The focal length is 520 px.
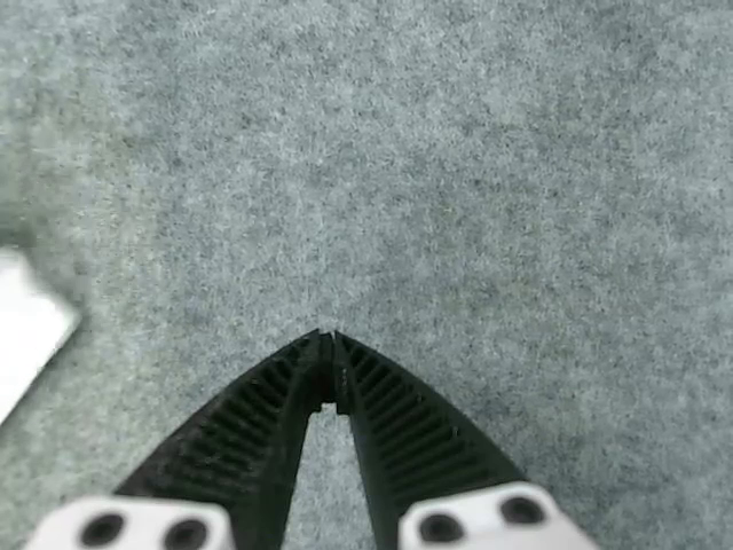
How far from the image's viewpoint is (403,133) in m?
0.110

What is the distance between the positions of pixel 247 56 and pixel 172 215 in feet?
0.122

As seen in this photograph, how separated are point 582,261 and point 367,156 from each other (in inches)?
2.02

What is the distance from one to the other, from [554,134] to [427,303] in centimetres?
4.5

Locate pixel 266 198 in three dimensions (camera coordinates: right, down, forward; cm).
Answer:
(-2.0, -1.4, 10.9)

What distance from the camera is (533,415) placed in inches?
4.35

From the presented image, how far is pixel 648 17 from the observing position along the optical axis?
11.4 cm

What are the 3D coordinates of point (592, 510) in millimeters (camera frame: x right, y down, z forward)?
(50, 52, 112)

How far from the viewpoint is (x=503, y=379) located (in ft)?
0.362

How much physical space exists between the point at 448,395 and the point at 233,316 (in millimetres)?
48

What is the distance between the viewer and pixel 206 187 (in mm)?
109

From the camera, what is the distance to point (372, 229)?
0.109 metres

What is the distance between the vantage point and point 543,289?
11.1cm

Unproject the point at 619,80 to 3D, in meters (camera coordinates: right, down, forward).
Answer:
(0.056, -0.041, 0.113)

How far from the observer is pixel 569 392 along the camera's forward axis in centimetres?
11.1

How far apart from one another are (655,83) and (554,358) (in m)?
0.064

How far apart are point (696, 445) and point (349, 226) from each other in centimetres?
8.9

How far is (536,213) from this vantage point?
11.1cm
